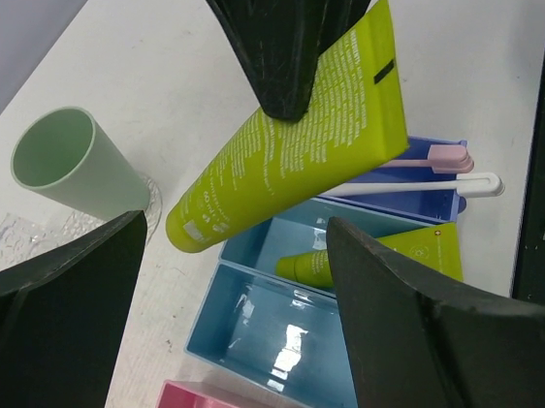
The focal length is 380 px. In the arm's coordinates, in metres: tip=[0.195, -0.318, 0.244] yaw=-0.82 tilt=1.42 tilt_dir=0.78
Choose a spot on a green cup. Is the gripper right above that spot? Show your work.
Green cup: at (66, 161)
Where the gripper would land: (234, 223)
Error right in the image: about -0.228 m
Error up in the image: about 0.156 m
Image right, in the arm's axes = (cos(yaw), sin(yaw)) = (cos(-0.82), sin(-0.82)) = (0.682, -0.731)
Image up, in the arm's axes = (-sin(yaw), cos(yaw)) = (0.731, 0.682)
Move = error right * image right + error up * image up = -0.228 * (0.682, -0.731) + 0.156 * (0.731, 0.682) = (-0.041, 0.273) m
Target = tip + move = (0.195, -0.318) + (-0.041, 0.273) = (0.154, -0.045) m
Distance to move = sqrt((-0.041)^2 + 0.273^2) = 0.276 m
Lined up (within 0.02 m)? 0.276 >= 0.02, so no
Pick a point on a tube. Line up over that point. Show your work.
Tube: at (298, 137)
Where the gripper would land: (234, 223)
Error right in the image: about 0.032 m
Error up in the image: about 0.006 m
Image right, in the arm's axes = (cos(yaw), sin(yaw)) = (cos(-0.82), sin(-0.82)) = (0.682, -0.731)
Image up, in the arm's axes = (-sin(yaw), cos(yaw)) = (0.731, 0.682)
Move = error right * image right + error up * image up = 0.032 * (0.682, -0.731) + 0.006 * (0.731, 0.682) = (0.026, -0.019) m
Target = tip + move = (0.195, -0.318) + (0.026, -0.019) = (0.221, -0.337) m
Distance to move = sqrt(0.026^2 + (-0.019)^2) = 0.032 m
Lined up already (within 0.02 m)? 0.032 >= 0.02, so no
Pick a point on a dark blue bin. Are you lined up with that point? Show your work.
Dark blue bin: at (419, 174)
Where the gripper would land: (234, 223)
Error right in the image: about 0.112 m
Error up in the image: about 0.109 m
Image right, in the arm's axes = (cos(yaw), sin(yaw)) = (cos(-0.82), sin(-0.82)) = (0.682, -0.731)
Image up, in the arm's axes = (-sin(yaw), cos(yaw)) = (0.731, 0.682)
Move = error right * image right + error up * image up = 0.112 * (0.682, -0.731) + 0.109 * (0.731, 0.682) = (0.156, -0.008) m
Target = tip + move = (0.195, -0.318) + (0.156, -0.008) = (0.351, -0.326) m
Distance to move = sqrt(0.156^2 + (-0.008)^2) = 0.156 m
Lined up (within 0.02 m)? 0.156 >= 0.02, so no
